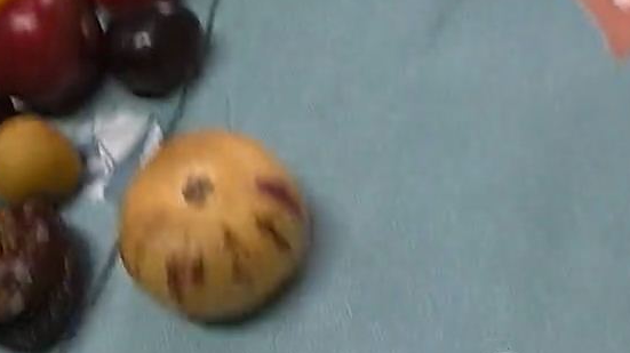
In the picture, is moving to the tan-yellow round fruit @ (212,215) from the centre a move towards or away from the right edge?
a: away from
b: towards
a
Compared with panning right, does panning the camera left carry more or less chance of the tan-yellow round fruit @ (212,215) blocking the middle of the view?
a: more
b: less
a
